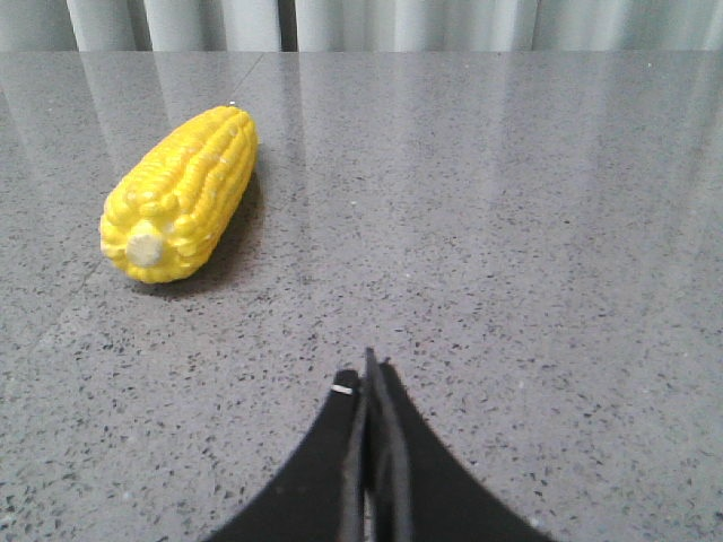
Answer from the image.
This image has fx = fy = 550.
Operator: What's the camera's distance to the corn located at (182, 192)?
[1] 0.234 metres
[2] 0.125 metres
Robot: 1
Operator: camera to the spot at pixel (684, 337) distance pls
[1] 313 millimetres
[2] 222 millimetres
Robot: 2
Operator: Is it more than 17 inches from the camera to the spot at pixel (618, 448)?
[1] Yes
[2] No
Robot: 2
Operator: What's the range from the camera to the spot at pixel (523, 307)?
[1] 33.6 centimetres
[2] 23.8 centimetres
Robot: 2
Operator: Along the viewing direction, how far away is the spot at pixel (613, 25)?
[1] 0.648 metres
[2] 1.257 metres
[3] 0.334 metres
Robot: 1
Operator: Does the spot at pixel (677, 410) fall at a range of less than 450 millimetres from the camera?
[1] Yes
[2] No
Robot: 1
